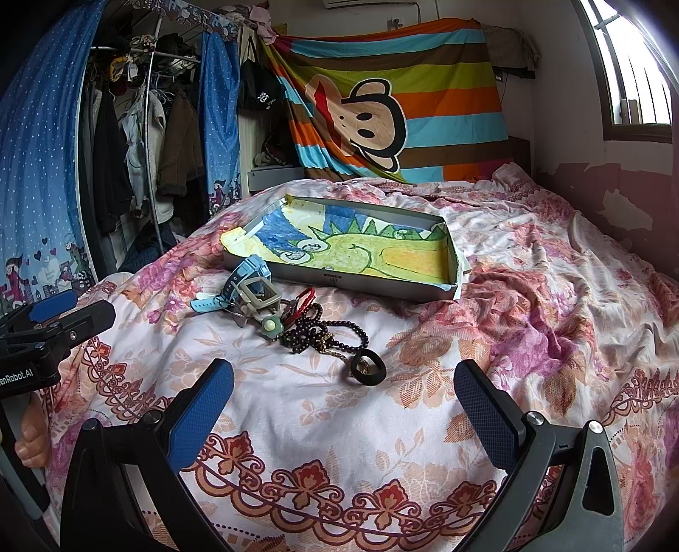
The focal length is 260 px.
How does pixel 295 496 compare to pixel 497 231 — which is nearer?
pixel 295 496

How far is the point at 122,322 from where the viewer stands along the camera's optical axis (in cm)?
25.2

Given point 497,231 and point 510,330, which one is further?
point 497,231

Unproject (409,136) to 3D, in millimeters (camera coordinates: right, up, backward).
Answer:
(447, 971, -1456)

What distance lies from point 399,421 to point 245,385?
4.61 inches

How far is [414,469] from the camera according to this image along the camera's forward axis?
133 millimetres

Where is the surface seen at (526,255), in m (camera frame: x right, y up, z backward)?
(0.422, 0.071, -0.480)

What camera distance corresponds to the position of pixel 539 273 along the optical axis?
34.0cm

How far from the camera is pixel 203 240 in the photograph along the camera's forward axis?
49.6 centimetres

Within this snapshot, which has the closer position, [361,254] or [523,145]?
[361,254]

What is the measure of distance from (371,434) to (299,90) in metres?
1.754

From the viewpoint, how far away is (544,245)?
0.558 metres

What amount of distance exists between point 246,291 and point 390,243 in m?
0.276

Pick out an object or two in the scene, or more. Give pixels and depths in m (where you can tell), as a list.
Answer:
- shallow grey box [352, 285]: 0.342 m
- grey watch [257, 297]: 0.292 m
- dark bead string [327, 333]
- red cord bracelet [302, 297]
- black ring-shaped band [367, 367]
- floral bedspread [531, 306]: 0.271 m

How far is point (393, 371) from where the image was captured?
21.5 centimetres

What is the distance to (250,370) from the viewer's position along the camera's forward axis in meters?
0.204

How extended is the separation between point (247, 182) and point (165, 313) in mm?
1439

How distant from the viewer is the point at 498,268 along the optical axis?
1.272ft
